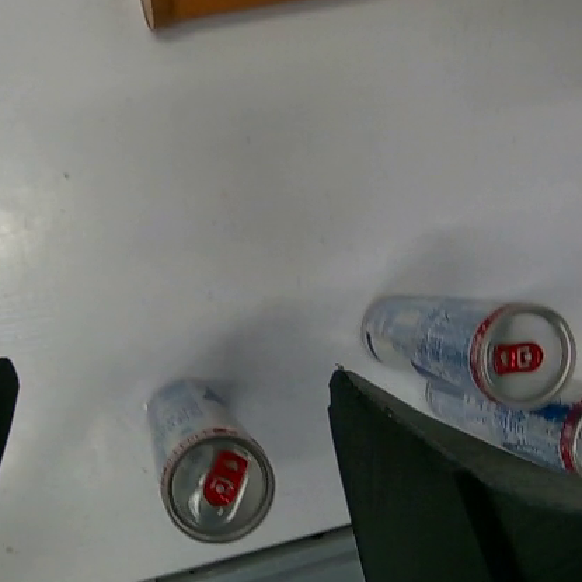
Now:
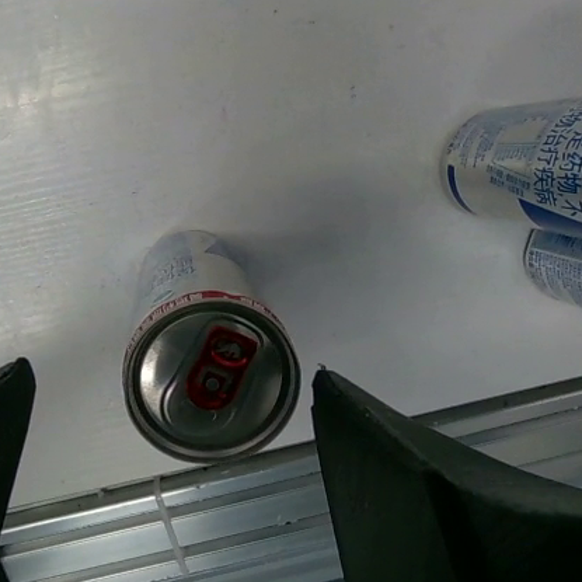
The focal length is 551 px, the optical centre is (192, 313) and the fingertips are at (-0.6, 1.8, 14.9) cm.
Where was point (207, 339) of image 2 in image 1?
[215, 459]
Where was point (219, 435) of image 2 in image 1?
[226, 525]
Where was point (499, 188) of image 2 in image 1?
[398, 352]
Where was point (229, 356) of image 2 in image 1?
[230, 470]
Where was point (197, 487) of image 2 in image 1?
out of view
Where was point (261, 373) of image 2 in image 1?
[251, 480]
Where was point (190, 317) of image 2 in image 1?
[204, 446]
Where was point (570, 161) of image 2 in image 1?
[433, 342]
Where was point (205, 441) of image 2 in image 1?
[217, 529]
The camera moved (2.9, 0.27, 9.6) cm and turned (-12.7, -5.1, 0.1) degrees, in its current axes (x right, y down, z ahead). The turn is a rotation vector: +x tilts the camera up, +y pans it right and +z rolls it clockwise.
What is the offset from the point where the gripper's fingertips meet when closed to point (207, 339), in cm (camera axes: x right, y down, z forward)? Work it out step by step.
Same point in image 1: (215, 459)
Lens distortion: small
Corrected for the turn = (215, 459) rotated by (12.7, 5.1, -0.1) degrees = (263, 334)
Parallax in x = 263 − 207 = 56 px
Pixels from centre = 263 − 192 = 71 px
Depth = (focal length × move right − pixels from centre × move ahead) / parallax = (551 × 2.9 − 71 × 9.6) / 56 = (1597.9 − 681.6) / 56 = 916.3 / 56 = 16.4 cm
Right of the camera = (x − centre x) × depth / focal length = (207 − 192) × 16.4 / 551 = 0.4 cm
Down from the camera = (y − centre y) × depth / focal length = (339 − 313) × 16.4 / 551 = 0.8 cm
From the fingertips = (right, down, depth) − fingertips = (0.4, 0.8, 16.4) − (-0.6, 1.8, 14.9) = (1.0, -1.0, 1.5) cm
Between the fingers? no
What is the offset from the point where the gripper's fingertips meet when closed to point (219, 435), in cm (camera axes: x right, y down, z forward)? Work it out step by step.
Same point in image 1: (226, 525)
Lens distortion: small
Corrected for the turn = (226, 525) rotated by (12.7, 5.1, -0.1) degrees = (273, 395)
Parallax in x = 273 − 219 = 54 px
Pixels from centre = 273 − 192 = 81 px
Depth = (focal length × move right − pixels from centre × move ahead) / parallax = (551 × 2.9 − 81 × 9.6) / 54 = (1597.9 − 777.6) / 54 = 820.3 / 54 = 15.2 cm
Right of the camera = (x − centre x) × depth / focal length = (219 − 192) × 15.2 / 551 = 0.7 cm
Down from the camera = (y − centre y) × depth / focal length = (435 − 313) × 15.2 / 551 = 3.4 cm
From the fingertips = (right, down, depth) − fingertips = (0.7, 3.4, 15.2) − (-0.6, 1.8, 14.9) = (1.3, 1.6, 0.3) cm
Between the fingers? maybe
